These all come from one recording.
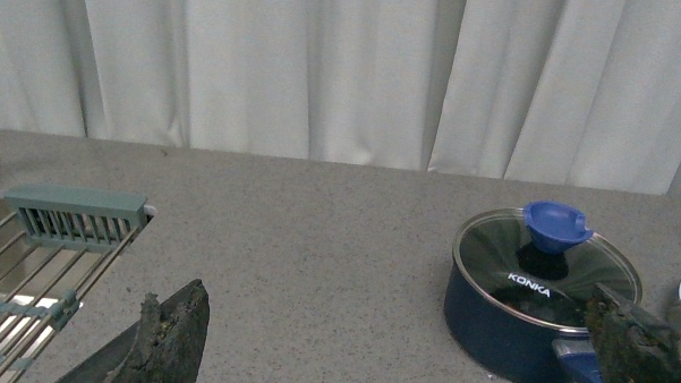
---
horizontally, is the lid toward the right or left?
Right.
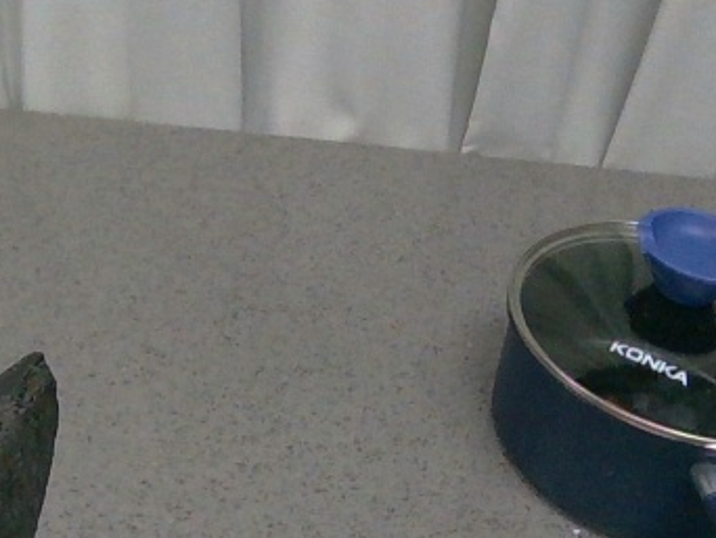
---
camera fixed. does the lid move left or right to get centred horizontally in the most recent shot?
Left.
